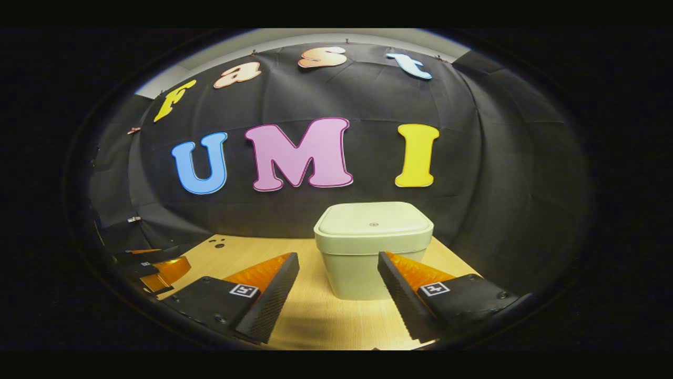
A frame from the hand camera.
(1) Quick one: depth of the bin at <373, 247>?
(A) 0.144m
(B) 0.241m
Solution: (B) 0.241m
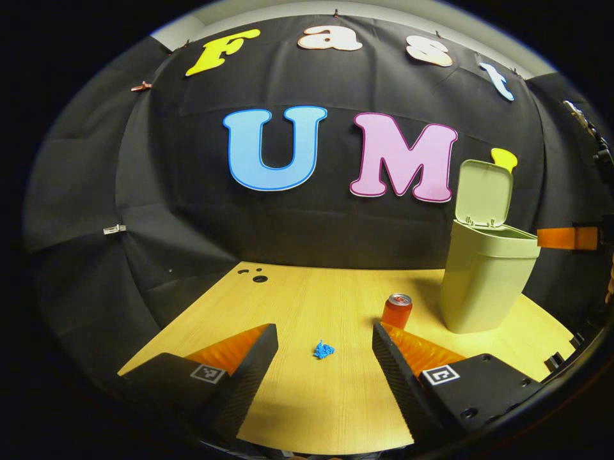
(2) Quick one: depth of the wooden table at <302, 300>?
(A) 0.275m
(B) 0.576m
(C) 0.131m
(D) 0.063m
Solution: (B) 0.576m
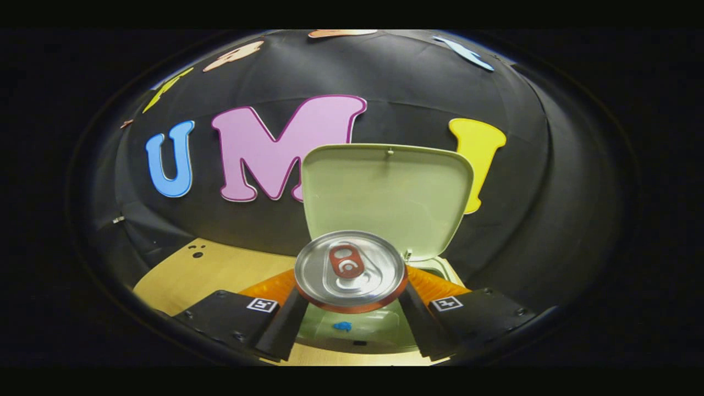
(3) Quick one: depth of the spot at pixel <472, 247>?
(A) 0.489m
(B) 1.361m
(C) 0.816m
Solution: (A) 0.489m
